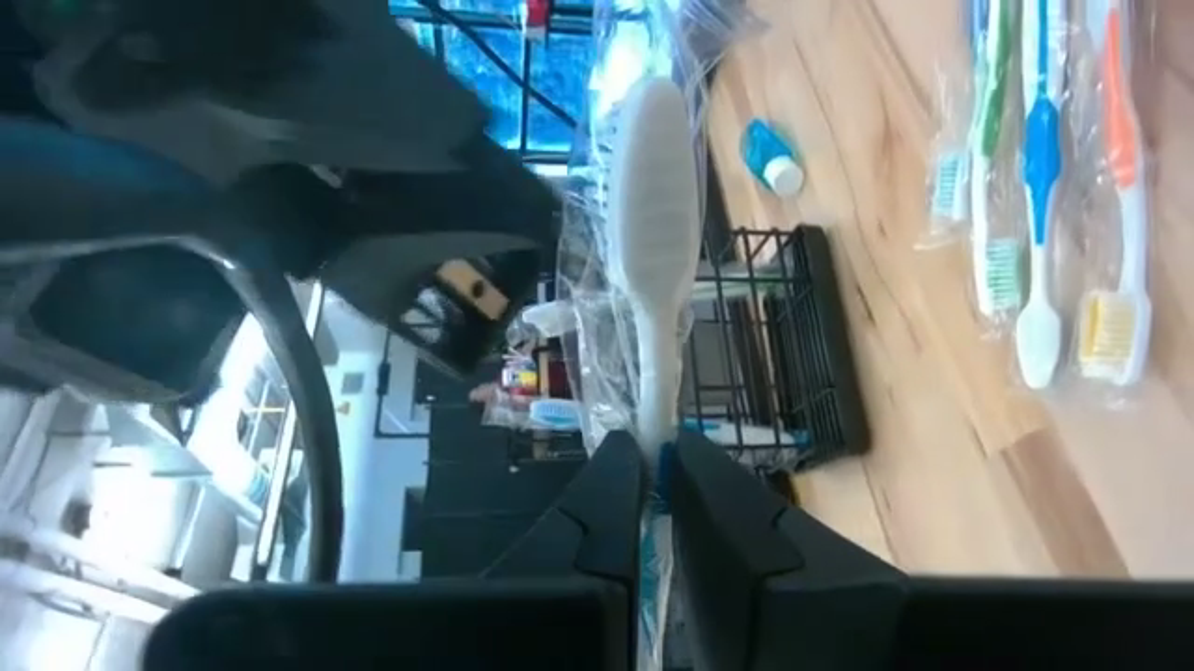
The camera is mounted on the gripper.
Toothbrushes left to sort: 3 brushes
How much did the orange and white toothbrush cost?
Can't tell from the photo
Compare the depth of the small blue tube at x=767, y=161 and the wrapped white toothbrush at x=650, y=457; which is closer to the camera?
the wrapped white toothbrush
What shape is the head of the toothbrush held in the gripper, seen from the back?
A long, rounded oval
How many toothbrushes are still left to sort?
There are 3 brushes left to sort.
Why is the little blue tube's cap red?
The little blue tube's cap is actually white, not red.
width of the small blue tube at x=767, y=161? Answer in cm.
3.7 centimeters
